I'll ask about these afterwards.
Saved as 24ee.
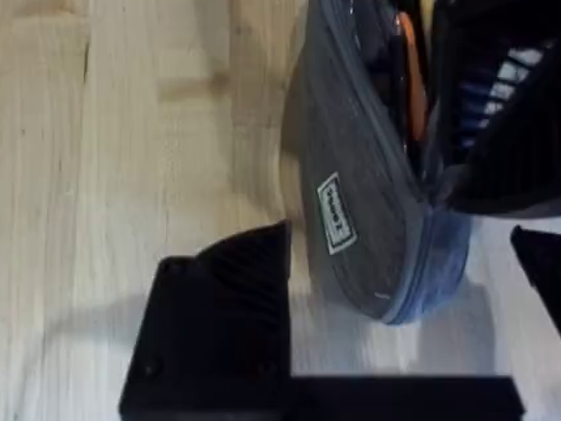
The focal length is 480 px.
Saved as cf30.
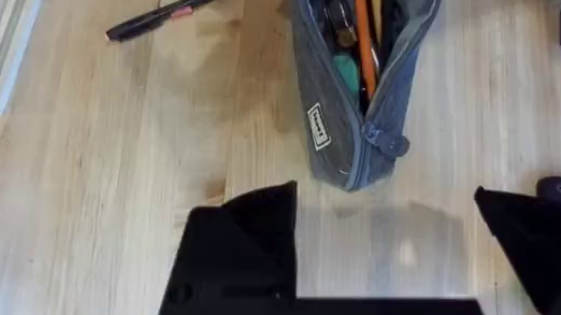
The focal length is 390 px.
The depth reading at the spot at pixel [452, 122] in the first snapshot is 0.176 m.
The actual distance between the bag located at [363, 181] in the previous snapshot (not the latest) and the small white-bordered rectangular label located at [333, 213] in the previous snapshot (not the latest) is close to 0.027 m.
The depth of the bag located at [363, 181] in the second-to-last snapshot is 0.226 m.
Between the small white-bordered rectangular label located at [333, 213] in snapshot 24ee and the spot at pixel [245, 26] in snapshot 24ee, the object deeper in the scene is the spot at pixel [245, 26] in snapshot 24ee.
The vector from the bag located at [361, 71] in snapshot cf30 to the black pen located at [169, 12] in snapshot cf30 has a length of 0.213 m.
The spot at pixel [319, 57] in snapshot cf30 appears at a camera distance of 0.311 m.
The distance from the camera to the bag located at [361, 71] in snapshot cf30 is 0.353 m.
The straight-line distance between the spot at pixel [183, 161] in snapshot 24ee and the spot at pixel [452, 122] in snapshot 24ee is 0.177 m.
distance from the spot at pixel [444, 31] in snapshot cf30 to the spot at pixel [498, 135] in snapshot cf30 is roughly 0.116 m
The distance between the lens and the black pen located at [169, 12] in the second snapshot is 0.416 m.
